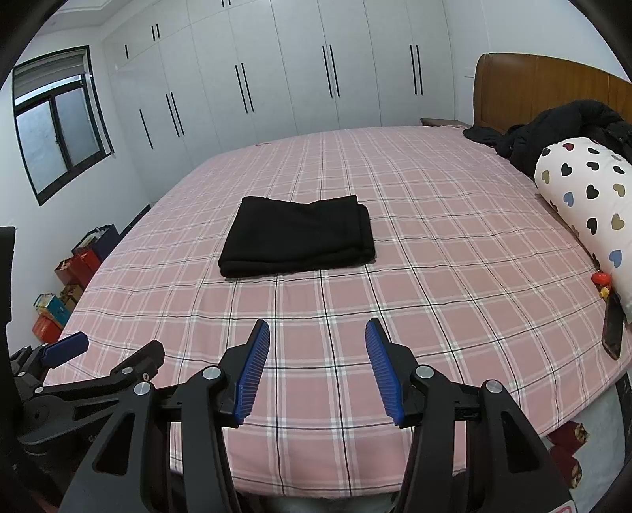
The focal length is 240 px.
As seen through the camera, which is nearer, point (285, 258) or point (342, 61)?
point (285, 258)

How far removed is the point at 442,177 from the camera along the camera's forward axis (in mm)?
686

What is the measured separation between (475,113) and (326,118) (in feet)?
4.244

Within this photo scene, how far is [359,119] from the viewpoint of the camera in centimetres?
190.1

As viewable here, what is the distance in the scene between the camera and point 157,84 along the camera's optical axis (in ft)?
5.094

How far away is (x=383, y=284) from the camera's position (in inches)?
15.61

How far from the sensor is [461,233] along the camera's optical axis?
1.521ft

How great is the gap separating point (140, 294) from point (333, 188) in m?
0.613

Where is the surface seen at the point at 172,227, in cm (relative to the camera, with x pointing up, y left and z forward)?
(12.2, 48.5, 70.4)

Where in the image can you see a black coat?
(553, 126)

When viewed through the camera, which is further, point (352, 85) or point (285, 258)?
point (352, 85)

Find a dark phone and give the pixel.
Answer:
[612, 330]

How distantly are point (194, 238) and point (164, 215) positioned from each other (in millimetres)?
339

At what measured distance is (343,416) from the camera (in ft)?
0.814

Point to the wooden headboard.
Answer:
(553,83)

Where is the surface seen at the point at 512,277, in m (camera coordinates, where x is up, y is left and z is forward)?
(-0.024, -0.366, 0.348)

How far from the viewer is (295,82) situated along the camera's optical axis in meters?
1.688

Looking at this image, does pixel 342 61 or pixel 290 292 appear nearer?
pixel 290 292

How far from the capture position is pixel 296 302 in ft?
1.302

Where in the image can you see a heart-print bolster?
(589, 197)

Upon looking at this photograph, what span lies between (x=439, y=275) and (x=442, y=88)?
2.244 metres
